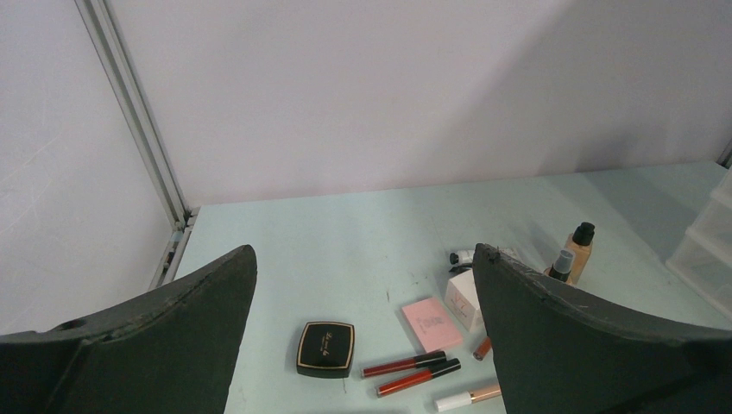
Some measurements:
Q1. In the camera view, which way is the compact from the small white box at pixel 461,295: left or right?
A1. Left.

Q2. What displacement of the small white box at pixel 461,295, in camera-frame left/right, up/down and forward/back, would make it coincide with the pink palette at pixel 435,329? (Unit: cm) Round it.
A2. 3 centimeters left, 4 centimeters down, 0 centimeters back.

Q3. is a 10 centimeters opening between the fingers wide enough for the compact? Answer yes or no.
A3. Yes.

